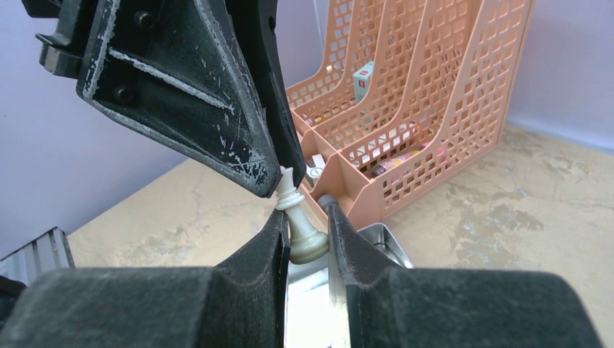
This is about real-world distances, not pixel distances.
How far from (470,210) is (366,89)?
266 millimetres

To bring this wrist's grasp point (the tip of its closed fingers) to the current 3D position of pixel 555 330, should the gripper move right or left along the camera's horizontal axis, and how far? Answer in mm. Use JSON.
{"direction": "right", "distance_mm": 25}

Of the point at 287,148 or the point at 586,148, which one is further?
the point at 586,148

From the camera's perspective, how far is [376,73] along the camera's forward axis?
1.707 ft

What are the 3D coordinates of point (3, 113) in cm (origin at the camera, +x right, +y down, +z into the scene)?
(-48.6, -10.3, 48.9)

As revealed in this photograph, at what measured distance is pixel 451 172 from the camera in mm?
490

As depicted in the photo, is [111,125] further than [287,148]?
Yes

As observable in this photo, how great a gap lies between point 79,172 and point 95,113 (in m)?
0.120

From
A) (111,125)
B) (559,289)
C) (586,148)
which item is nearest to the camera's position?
(559,289)

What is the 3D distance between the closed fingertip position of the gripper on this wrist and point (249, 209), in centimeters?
40.6

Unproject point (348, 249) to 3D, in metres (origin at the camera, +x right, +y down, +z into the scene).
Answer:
(0.010, 0.020, 0.091)

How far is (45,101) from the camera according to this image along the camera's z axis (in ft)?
1.689

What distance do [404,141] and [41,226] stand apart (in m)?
0.687

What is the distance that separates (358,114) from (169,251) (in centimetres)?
39.2

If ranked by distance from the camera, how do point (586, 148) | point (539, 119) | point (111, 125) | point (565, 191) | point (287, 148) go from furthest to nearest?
point (111, 125), point (539, 119), point (586, 148), point (565, 191), point (287, 148)

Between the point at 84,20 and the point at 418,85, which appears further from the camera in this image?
the point at 418,85

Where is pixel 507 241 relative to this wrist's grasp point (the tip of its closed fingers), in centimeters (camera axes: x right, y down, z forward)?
(25.1, 6.4, 25.1)

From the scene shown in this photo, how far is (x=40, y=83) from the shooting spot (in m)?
0.501

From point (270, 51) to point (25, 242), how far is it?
2.313ft

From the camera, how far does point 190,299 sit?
3.2 centimetres

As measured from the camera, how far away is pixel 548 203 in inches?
16.82

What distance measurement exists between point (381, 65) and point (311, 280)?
1.523 ft

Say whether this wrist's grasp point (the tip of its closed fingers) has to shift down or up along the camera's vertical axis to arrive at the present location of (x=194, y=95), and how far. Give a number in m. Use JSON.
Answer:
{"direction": "up", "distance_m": 0.048}

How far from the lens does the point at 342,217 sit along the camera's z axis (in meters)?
0.124

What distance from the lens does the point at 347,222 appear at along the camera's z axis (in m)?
0.117

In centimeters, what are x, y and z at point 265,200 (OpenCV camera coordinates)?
(-8.3, 3.7, 54.9)

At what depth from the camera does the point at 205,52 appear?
0.118 m
